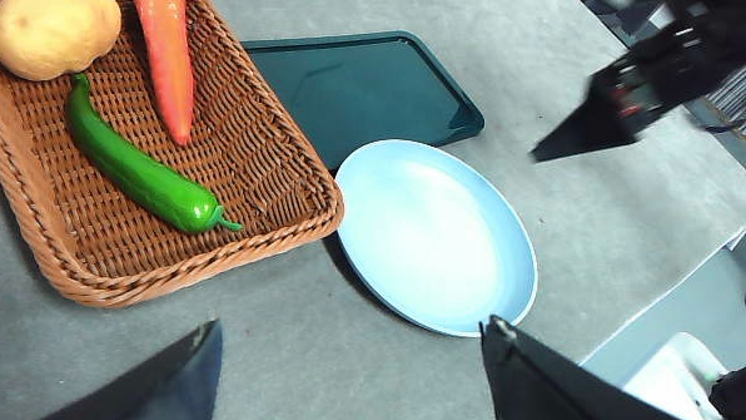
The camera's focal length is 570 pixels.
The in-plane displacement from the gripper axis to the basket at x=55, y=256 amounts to 153 millimetres left and 47 millimetres down.
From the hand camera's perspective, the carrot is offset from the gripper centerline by 50 millimetres up.
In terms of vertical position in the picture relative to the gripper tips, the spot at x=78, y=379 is further down.
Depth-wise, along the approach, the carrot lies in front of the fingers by 339 millimetres.
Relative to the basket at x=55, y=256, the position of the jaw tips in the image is lower.
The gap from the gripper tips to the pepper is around 283 millimetres.
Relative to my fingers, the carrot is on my left.
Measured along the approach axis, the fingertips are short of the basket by 153 millimetres.
